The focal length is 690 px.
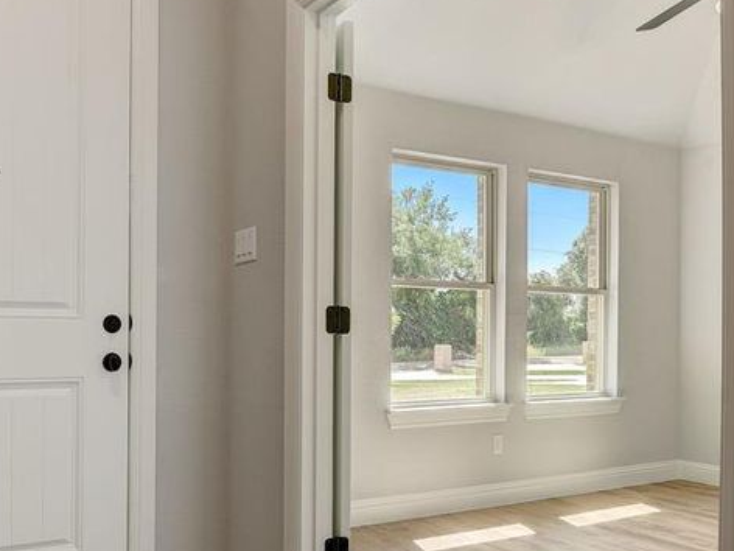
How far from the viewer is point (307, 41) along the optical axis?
2.16 meters

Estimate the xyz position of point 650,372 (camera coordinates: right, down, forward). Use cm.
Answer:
(196, 72, 530)

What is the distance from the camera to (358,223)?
3857mm

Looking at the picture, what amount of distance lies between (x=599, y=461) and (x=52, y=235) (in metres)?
4.03

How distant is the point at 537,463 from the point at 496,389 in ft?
1.80

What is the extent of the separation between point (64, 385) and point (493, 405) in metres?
2.88

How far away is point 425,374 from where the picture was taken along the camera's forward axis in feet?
13.8

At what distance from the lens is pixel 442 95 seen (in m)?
4.24

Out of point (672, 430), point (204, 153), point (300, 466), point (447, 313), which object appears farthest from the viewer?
point (672, 430)

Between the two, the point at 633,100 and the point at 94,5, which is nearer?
the point at 94,5

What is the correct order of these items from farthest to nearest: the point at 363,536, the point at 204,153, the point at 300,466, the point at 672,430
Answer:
the point at 672,430 → the point at 363,536 → the point at 204,153 → the point at 300,466

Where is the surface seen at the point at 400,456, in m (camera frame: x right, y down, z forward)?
(0.17, 1.03, 3.90)

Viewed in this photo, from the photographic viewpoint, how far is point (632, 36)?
4.49m

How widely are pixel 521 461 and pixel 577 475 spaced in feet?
1.72

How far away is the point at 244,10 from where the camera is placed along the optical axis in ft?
8.17

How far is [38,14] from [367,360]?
2.38 metres

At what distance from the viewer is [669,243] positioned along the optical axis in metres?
5.47

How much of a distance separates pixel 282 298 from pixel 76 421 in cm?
79

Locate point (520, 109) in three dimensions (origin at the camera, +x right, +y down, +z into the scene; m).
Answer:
(0.90, -1.00, 4.61)

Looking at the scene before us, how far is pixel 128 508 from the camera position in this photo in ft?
7.17

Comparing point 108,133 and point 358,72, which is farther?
point 358,72

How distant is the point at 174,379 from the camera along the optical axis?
2325mm

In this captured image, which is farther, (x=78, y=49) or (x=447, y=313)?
(x=447, y=313)
